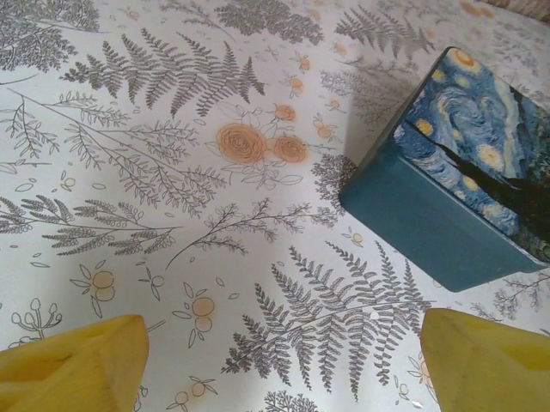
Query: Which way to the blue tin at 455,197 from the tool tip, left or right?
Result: Right.
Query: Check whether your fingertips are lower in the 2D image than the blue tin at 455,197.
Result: Yes.
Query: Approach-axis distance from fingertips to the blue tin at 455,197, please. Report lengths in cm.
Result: 11.4 cm.
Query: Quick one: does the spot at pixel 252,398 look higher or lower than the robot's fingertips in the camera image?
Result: Lower.
